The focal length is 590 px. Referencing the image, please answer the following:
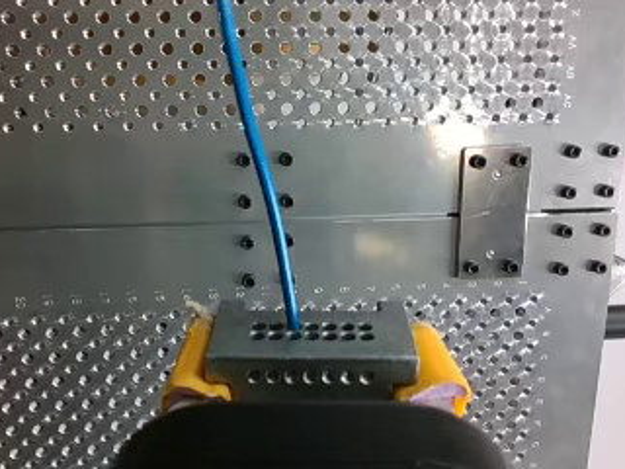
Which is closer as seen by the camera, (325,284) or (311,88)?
(311,88)

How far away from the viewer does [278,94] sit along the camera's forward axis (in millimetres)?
415

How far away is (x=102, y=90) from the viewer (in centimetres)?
40.3

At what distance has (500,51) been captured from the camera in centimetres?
42.5

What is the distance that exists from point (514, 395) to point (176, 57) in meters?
0.374

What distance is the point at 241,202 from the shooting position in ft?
1.401

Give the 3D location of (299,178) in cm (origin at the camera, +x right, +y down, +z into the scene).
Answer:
(-0.9, -4.1, 43.0)

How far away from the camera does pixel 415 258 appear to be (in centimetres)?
45.4

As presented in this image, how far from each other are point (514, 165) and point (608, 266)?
0.389ft

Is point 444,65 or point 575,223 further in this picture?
point 575,223

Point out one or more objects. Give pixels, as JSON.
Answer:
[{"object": "connector", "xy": [309, 342]}]

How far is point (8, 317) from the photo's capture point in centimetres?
43.3

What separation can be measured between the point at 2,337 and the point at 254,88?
0.262 m

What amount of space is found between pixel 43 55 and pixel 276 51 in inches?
6.13

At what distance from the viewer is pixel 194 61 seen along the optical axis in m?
0.404

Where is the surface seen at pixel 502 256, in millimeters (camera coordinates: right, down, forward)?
(147, 17, 457)

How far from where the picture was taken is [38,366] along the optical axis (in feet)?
1.454

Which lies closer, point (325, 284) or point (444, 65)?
point (444, 65)
